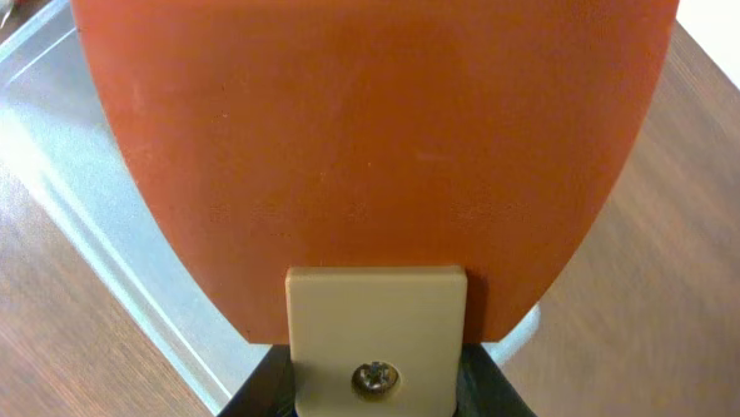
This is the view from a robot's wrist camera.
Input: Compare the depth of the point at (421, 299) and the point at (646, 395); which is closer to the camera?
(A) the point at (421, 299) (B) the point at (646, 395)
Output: (A) the point at (421, 299)
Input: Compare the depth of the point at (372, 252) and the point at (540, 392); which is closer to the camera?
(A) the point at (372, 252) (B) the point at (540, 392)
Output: (A) the point at (372, 252)
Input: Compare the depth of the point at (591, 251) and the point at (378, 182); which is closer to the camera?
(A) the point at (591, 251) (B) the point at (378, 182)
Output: (B) the point at (378, 182)
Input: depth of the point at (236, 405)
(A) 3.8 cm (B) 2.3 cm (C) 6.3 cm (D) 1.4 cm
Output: (C) 6.3 cm
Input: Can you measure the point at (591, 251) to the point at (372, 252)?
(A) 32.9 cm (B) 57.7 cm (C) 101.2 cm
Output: (A) 32.9 cm
